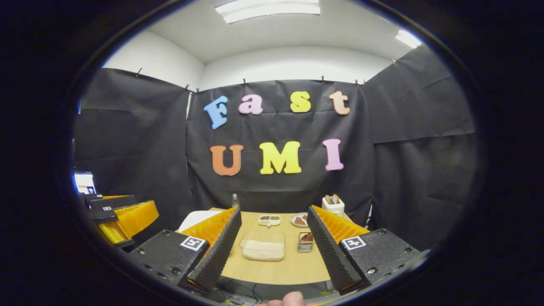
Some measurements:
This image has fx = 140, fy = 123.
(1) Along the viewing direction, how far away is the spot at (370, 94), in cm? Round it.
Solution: 104 cm
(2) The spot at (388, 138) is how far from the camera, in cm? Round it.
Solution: 86 cm
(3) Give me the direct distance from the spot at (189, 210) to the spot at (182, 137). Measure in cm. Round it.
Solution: 80 cm
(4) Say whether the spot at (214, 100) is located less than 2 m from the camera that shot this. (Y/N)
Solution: Y
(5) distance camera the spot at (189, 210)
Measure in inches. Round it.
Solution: 41 in
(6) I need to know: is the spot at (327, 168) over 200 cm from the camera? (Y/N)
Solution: N
